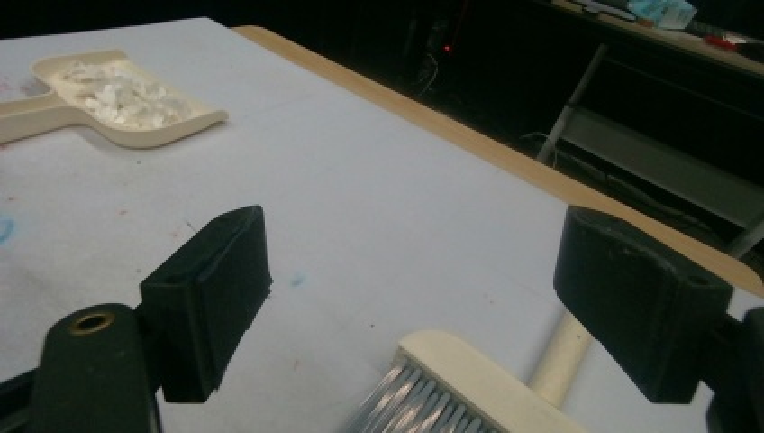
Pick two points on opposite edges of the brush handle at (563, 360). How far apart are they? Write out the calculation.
Real size ≈ 2.2 cm
Edges: (546, 352), (577, 366)
Size in the image = √((577 - 546)² + (366 - 352)²) = 34 px
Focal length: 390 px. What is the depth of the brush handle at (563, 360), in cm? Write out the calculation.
Depth = focal length × real size / size in the image = 390 × 2.2 / 34 = 25.2 cm
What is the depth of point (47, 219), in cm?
26.4
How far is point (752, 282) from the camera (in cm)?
39.9
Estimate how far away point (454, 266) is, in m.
0.308
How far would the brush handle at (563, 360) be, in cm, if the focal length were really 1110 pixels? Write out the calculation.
Depth = focal length × real size / size in the image = 1110 × 2.2 / 34 = 71.8 cm
